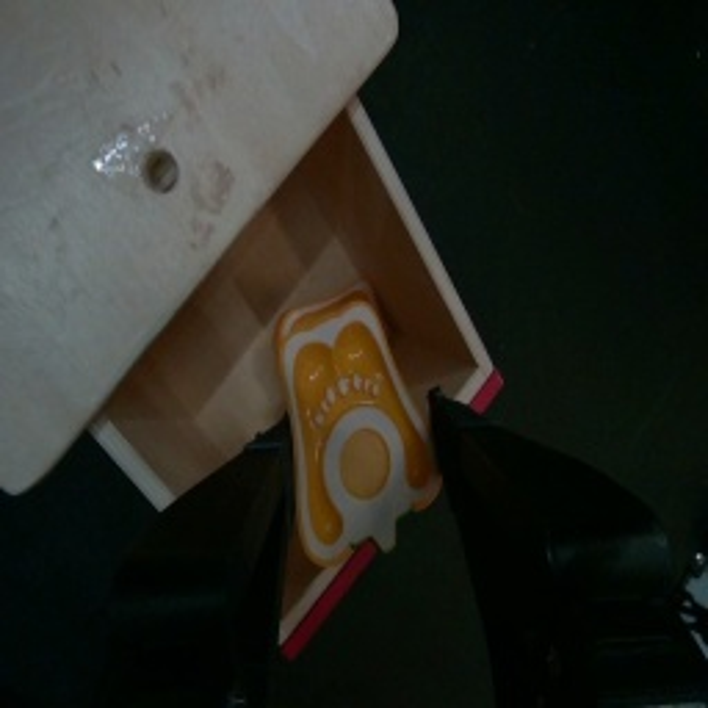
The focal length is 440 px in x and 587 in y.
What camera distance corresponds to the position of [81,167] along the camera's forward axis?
9.6 centimetres

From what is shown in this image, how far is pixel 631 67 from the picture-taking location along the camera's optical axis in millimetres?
230

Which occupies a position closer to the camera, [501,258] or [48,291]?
[48,291]

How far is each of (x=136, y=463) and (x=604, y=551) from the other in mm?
108

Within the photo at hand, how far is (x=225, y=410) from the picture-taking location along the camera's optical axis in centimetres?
19.6

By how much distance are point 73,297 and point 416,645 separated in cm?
21.5

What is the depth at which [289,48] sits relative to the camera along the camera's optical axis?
10.6cm

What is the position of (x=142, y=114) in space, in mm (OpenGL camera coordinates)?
(-49, 41, -98)

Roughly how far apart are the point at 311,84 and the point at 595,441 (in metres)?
0.226

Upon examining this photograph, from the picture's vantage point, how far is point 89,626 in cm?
19.7

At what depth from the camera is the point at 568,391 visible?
0.243 m

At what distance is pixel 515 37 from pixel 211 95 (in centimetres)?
17.5

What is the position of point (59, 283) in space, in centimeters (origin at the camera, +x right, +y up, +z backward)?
(-6.7, 1.2, -9.7)

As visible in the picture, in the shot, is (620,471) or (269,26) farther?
(620,471)

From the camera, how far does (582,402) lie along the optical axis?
0.806 ft

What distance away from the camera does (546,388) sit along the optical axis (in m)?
0.239

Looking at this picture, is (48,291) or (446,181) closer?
(48,291)

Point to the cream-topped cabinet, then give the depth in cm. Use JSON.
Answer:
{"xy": [167, 153], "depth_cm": 10.0}

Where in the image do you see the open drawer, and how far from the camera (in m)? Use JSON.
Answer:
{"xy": [264, 347], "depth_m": 0.198}
